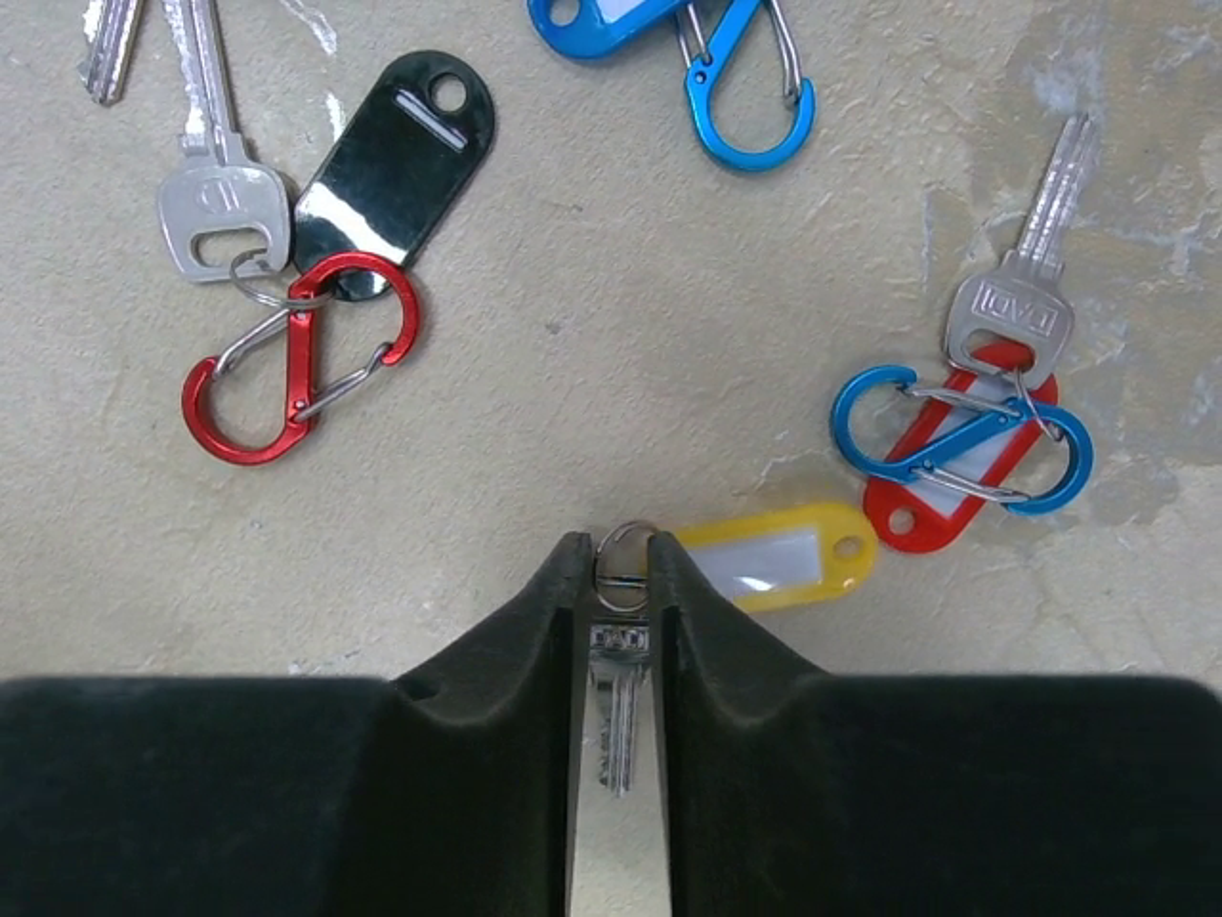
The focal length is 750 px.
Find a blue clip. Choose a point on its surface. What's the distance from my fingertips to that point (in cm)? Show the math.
Where the fingertips would meet: pixel (617, 548), depth: about 15.0 cm
Blue clip: pixel (999, 419), depth: about 14.7 cm
Ahead = object depth - fingertip depth = 14.7 - 15.0 = -0.3 cm
Right of the fingertips: about 7.5 cm
Down from the fingertips: about -2.5 cm
Total distance = sqrt(ahead^2 + right^2 + down^2) = sqrt((-0.3)^2 + 7.5^2 + (-2.5)^2) = 7.9 cm
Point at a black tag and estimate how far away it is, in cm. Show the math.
Pixel: (409, 153)
Opposite edges: (342, 251), (466, 65)
Span in the image = sqrt((466 - 342)^2 + (251 - 65)^2) = 224 px
Actual span: about 4.0 cm
Distance from the camera = focal length * actual span / span in the image = 750 * 4.0 / 224 = 13.4 cm
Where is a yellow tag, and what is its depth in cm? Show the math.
Pixel: (799, 554)
Opposite edges: (772, 513), (789, 605)
Span in the image = sqrt((789 - 772)^2 + (605 - 513)^2) = 94 px
Actual span: about 1.9 cm
Distance from the camera = focal length * actual span / span in the image = 750 * 1.9 / 94 = 15.2 cm
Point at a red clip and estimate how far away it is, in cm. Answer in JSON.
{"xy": [298, 396], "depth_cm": 14.1}
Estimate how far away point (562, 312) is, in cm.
14.5
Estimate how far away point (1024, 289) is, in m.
0.147
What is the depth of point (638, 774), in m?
0.169
